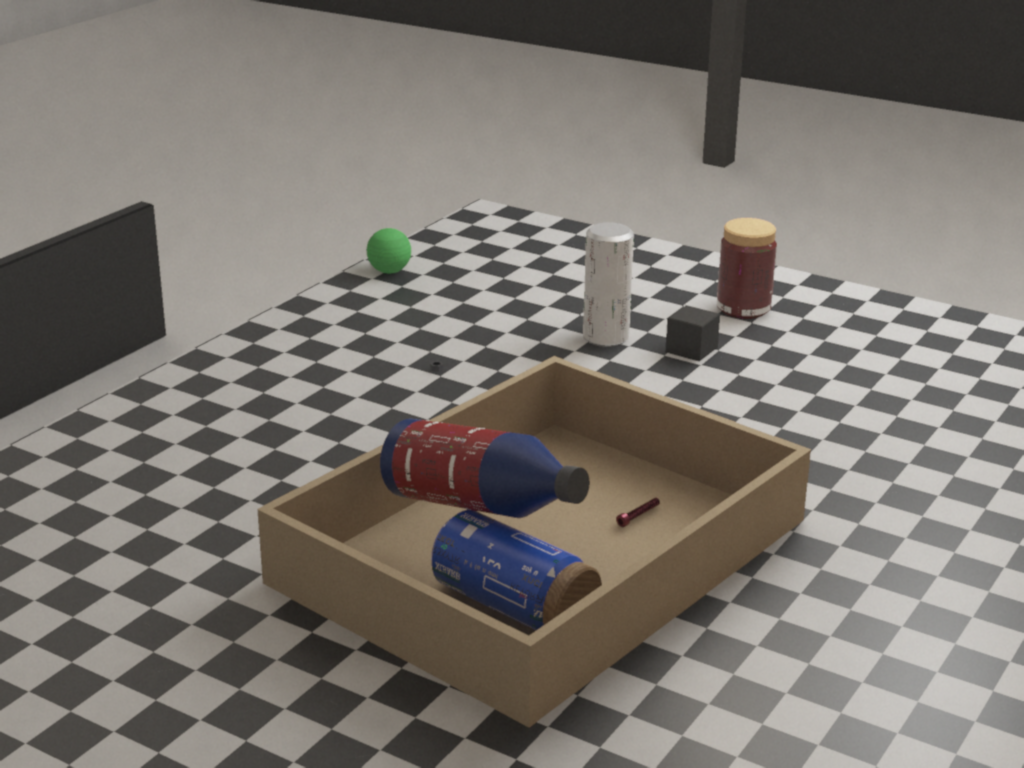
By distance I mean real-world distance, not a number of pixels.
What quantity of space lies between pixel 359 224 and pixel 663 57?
1.710 meters

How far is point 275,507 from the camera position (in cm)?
136.1

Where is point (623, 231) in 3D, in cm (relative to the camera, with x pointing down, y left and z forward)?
(-17.0, -12.4, 178.6)

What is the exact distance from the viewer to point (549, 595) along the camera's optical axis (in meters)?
1.281

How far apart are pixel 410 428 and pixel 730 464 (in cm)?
32.1

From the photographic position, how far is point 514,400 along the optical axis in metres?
1.586

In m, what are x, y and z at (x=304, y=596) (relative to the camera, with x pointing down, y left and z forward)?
(0.179, 0.175, 1.356)

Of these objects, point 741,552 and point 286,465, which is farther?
point 286,465

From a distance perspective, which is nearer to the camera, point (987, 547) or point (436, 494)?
point (436, 494)

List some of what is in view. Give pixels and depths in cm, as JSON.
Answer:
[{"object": "bottle", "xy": [476, 469], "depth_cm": 132.5}, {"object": "cube", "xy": [692, 333], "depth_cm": 178.7}]

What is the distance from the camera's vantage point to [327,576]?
1.324m

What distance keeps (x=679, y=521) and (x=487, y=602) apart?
24.1 cm

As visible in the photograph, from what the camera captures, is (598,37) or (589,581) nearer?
(589,581)

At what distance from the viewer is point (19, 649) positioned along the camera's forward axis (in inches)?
51.28

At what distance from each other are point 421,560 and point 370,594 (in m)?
0.132

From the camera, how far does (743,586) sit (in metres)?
1.393

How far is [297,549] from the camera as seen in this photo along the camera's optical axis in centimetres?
133.9

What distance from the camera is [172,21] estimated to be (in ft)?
18.703
